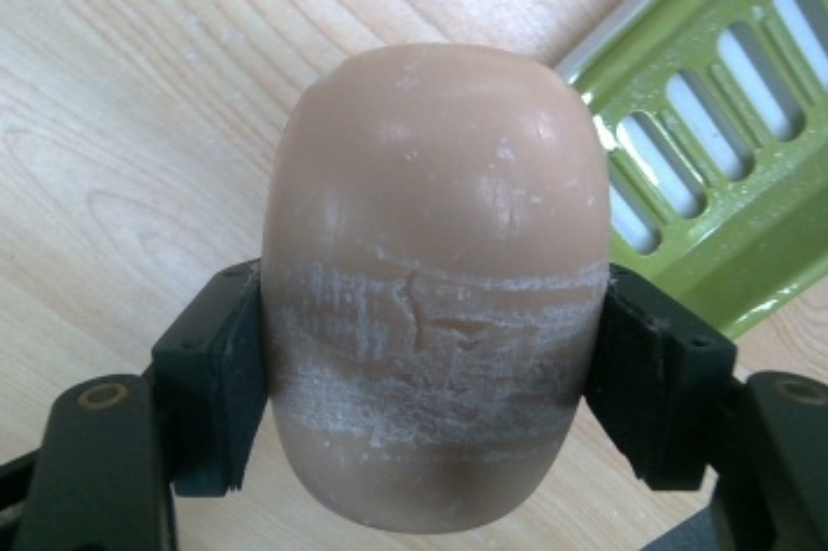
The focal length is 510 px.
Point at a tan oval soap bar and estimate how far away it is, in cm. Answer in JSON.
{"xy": [436, 235], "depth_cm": 6.9}
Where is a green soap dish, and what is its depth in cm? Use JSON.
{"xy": [733, 87], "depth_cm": 15.1}
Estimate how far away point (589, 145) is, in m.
0.07
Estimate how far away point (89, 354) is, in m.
0.19
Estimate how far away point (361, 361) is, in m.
0.08
